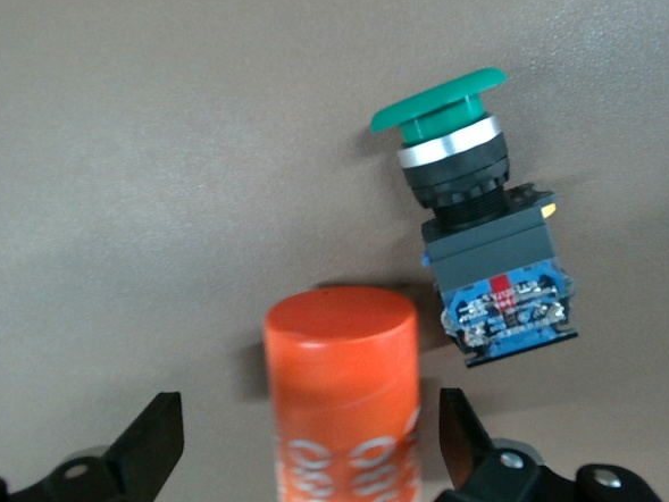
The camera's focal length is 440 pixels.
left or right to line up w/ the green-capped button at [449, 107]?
right
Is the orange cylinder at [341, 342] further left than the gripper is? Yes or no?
no
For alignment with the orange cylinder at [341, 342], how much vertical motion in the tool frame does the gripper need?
0.038 meters up
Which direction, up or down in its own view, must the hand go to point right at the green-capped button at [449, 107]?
up
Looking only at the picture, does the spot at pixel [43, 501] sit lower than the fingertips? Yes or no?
yes
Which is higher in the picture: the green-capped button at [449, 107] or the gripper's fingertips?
the green-capped button at [449, 107]
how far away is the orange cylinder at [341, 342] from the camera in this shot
about 0.115 meters
